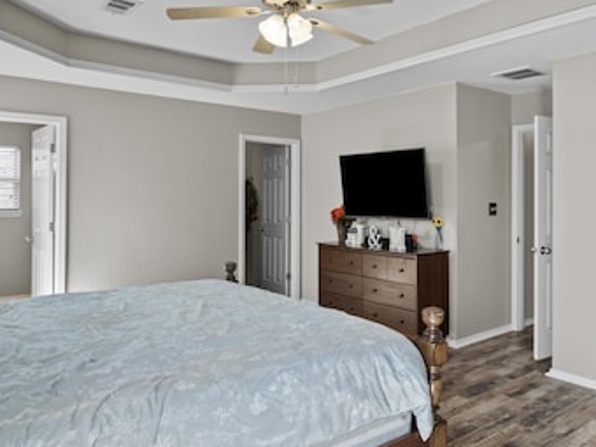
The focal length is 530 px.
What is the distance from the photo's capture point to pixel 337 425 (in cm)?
201

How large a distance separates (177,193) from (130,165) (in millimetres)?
542

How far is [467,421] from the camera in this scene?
3168 mm

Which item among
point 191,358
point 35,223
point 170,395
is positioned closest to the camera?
point 170,395

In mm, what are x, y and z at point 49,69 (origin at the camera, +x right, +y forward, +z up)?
(-1977, 4581, 1263)

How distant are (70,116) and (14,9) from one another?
1.41 meters

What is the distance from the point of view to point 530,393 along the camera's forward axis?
356 centimetres

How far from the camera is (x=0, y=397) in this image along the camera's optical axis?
1.78 meters

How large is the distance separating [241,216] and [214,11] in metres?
3.52

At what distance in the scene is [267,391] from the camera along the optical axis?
1899 millimetres

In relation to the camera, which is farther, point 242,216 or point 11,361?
point 242,216

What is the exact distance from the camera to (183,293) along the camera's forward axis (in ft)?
11.0

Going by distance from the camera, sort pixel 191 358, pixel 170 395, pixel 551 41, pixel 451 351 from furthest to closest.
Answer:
pixel 451 351, pixel 551 41, pixel 191 358, pixel 170 395

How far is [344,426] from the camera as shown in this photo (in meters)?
2.02

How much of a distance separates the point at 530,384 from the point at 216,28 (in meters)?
3.61

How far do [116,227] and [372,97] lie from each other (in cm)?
283

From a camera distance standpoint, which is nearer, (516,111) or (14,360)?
(14,360)

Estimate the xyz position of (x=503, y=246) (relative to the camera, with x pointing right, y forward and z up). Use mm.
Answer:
(2056, 5040, -226)

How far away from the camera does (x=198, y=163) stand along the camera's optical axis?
19.3 ft

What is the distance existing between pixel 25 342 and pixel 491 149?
408 centimetres

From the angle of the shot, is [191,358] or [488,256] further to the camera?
[488,256]

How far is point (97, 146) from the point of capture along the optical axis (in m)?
5.34

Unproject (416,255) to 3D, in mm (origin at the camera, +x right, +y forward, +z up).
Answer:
(1042, 4520, -272)
